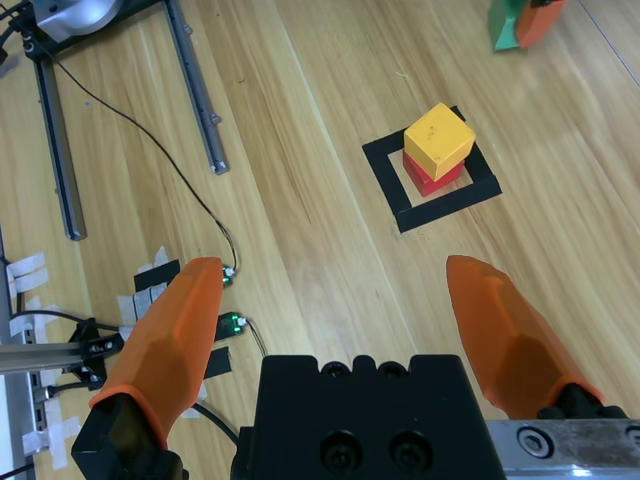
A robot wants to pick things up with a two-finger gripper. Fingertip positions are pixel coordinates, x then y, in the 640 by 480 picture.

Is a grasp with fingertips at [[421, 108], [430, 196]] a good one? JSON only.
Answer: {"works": true}

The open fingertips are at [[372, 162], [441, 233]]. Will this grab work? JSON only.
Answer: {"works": false, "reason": "misses"}

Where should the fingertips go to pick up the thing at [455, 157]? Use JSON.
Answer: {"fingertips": [[408, 184], [460, 112]]}

